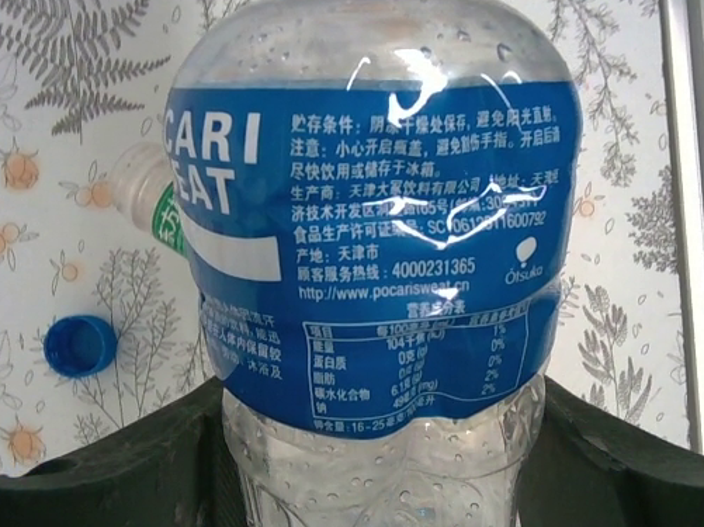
In the real world, how wide is the blue cap at (79, 343)?
(a) 18 mm
(b) 10 mm
(c) 33 mm
(d) 60 mm
Answer: c
From this vantage point, how far off is the wider bottle at (373, 131)?
(a) 96 mm
(b) 61 mm
Answer: b
Which object has the greater depth, the blue cap at (79, 343) or the blue label at (375, 233)?
(a) the blue cap
(b) the blue label
Answer: a
Work out how far the blue label at (375, 233) is from the blue cap at (79, 343).
(a) 259 mm
(b) 952 mm
(c) 1825 mm
(d) 497 mm
Answer: a
